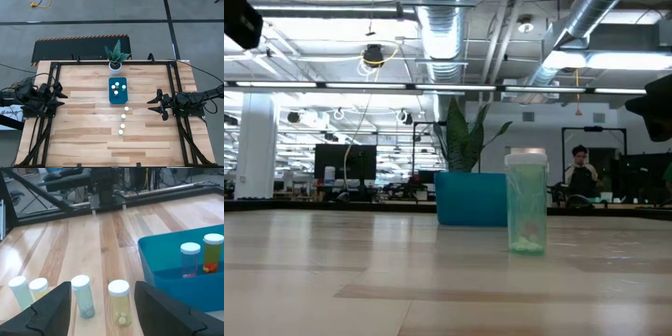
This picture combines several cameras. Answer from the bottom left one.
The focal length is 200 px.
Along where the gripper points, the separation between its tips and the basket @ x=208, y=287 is 4.7 in.
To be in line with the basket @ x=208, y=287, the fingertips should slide 5.5 in right.
